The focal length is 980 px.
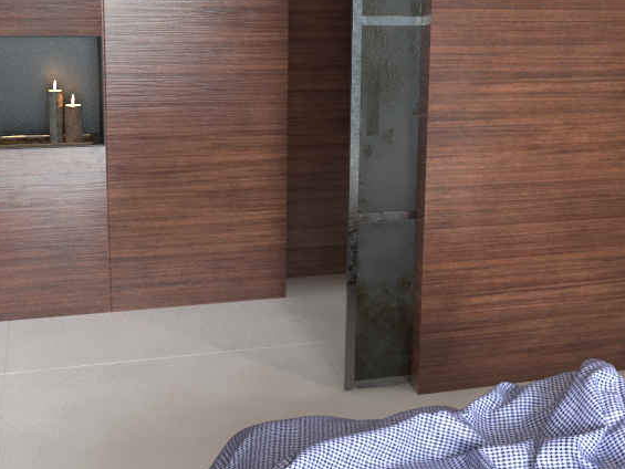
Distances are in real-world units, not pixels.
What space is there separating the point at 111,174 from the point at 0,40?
83 cm

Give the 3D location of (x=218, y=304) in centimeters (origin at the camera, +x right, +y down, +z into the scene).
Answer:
(-45, 34, 483)

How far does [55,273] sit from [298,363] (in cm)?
127

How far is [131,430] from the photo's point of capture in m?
3.57

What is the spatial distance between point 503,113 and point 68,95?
2.01m

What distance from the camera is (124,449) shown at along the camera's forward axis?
344 centimetres

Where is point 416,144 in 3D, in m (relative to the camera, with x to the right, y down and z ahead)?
(0.39, -0.34, 3.68)

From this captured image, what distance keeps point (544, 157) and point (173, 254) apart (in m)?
1.89

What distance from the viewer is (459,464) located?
2304 mm

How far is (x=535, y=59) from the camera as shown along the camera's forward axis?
3.61 metres

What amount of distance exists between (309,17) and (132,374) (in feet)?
6.52

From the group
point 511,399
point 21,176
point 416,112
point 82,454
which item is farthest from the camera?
point 21,176

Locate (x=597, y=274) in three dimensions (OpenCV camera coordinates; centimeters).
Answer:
(115, 16, 392)

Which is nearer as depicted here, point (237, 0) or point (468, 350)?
point (468, 350)

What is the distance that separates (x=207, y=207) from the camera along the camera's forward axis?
185 inches

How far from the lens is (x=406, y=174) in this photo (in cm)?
370

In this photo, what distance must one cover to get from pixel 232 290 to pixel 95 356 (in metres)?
0.85

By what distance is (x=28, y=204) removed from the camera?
4.49 meters

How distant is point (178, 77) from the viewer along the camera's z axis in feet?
14.8

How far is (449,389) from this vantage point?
3883 millimetres

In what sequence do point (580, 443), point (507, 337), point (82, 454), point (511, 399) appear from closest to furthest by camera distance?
1. point (580, 443)
2. point (511, 399)
3. point (82, 454)
4. point (507, 337)

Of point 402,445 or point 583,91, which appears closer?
point 402,445

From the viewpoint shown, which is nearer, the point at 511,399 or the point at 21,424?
the point at 511,399
